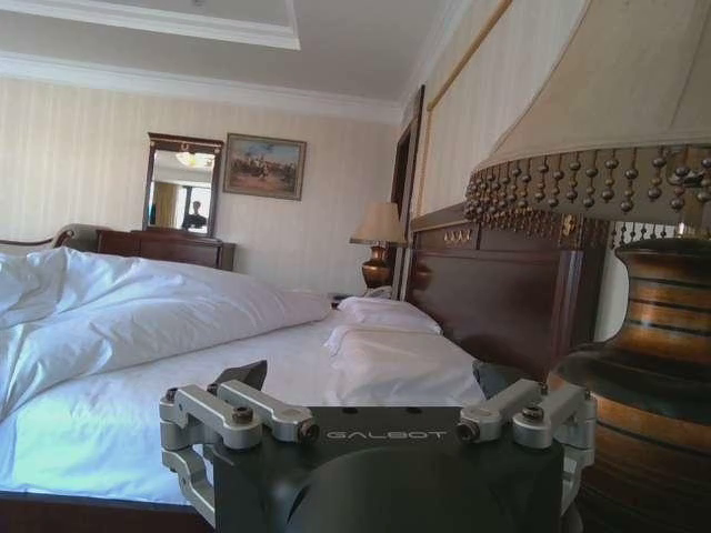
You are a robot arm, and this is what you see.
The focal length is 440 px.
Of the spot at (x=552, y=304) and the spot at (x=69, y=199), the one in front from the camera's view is the spot at (x=552, y=304).
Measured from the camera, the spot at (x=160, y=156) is 4.32 metres away.
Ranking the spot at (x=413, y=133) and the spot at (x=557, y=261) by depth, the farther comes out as the spot at (x=413, y=133).
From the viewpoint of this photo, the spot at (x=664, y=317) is 0.39 metres away.
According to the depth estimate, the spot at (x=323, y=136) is 4.43 metres from the camera.
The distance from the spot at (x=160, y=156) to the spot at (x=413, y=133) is 2.56 metres.
